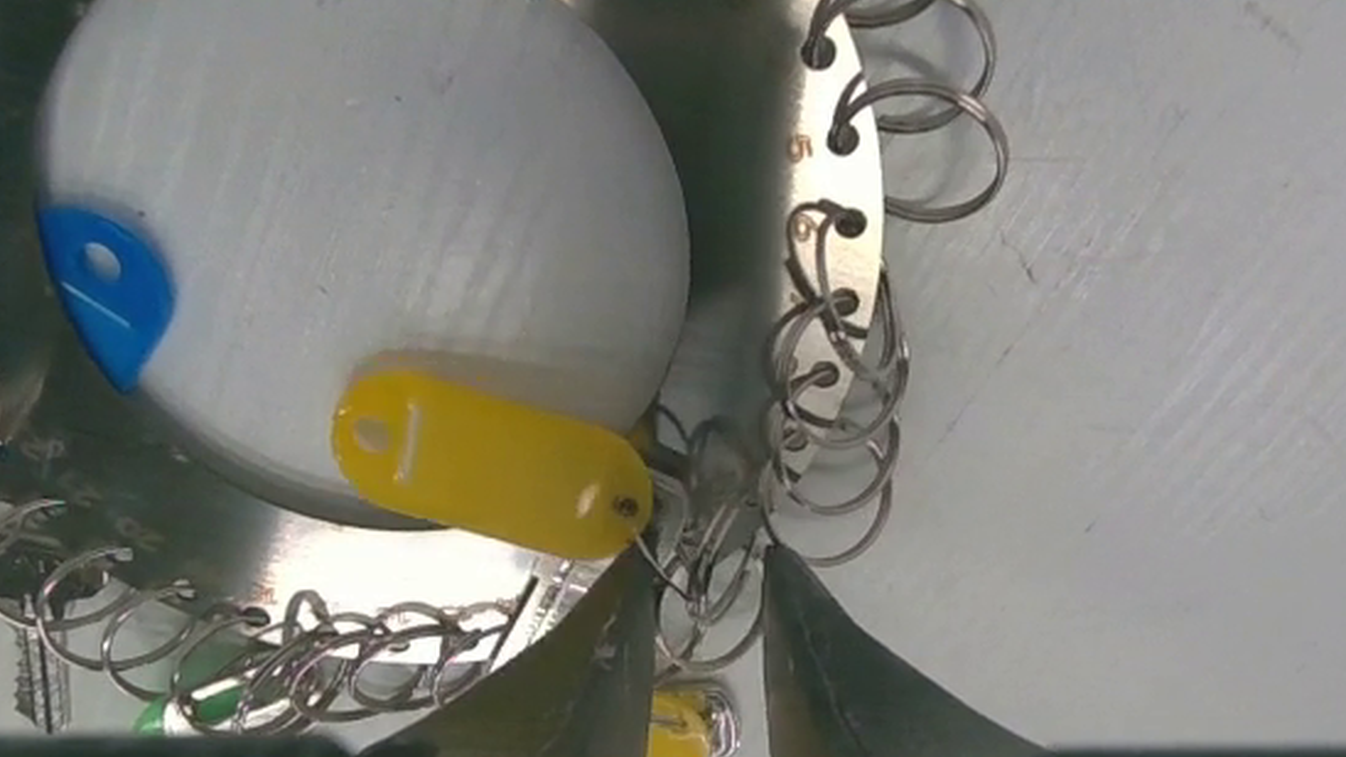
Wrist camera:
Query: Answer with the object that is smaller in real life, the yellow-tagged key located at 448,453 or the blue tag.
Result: blue tag
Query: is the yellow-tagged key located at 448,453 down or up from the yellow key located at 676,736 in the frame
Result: up
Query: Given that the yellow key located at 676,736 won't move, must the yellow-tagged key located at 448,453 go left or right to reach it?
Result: right
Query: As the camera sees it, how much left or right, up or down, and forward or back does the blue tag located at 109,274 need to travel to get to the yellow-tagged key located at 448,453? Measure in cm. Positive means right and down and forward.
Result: +4.3, +2.5, +1.3
